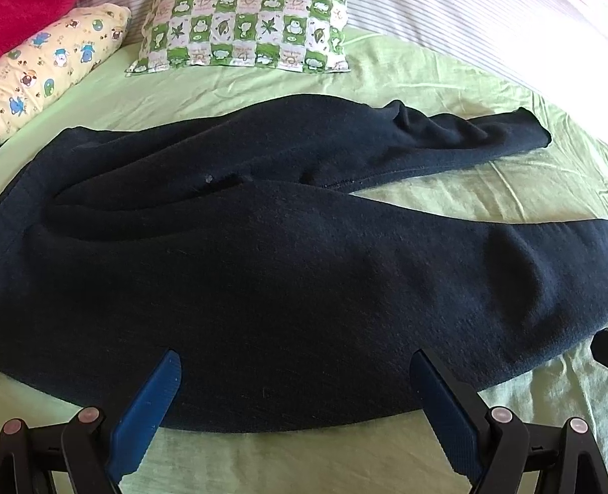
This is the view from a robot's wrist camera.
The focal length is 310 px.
Prompt: Point to the green checked pillow. Format: JSON
Response: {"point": [250, 17]}

Prompt: Find a green bed sheet. Give the pixel, then the depth in cm. Format: JSON
Response: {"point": [300, 488], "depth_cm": 9.4}

Prompt: What's the range from the camera to the spot at 441,238 in cm? Format: JSON
Response: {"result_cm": 17.8}

